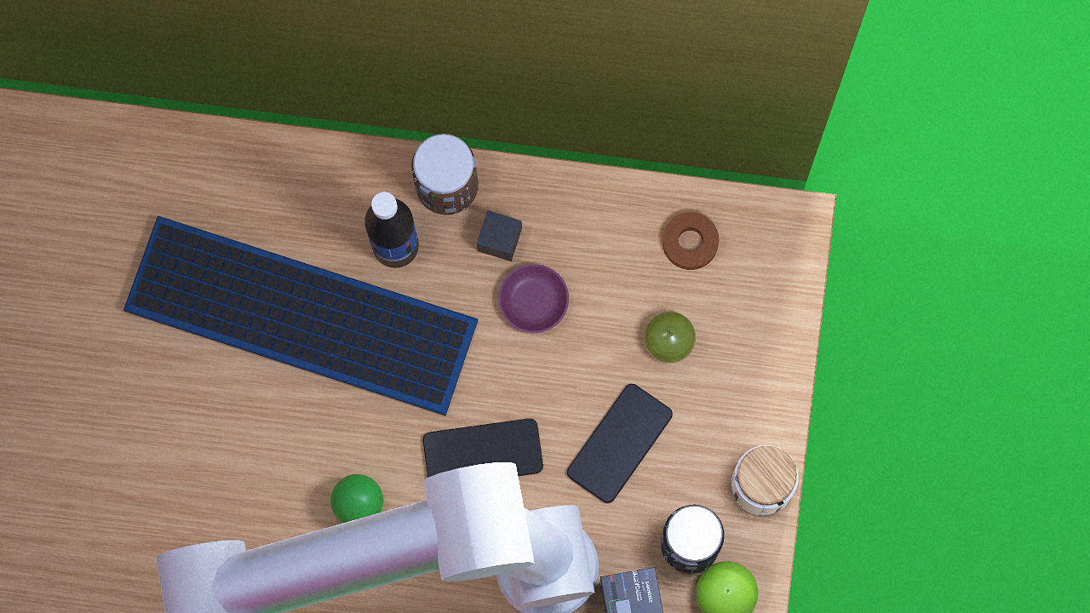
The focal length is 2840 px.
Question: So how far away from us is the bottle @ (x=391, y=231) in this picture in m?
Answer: 3.48 meters

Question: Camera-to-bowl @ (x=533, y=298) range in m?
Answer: 3.63 meters

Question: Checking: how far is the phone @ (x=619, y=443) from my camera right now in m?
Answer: 3.58 meters

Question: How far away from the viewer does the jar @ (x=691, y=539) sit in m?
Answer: 3.45 meters

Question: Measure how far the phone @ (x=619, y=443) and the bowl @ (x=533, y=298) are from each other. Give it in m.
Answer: 0.22 meters

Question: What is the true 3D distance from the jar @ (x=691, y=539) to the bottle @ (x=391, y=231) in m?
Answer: 0.53 meters

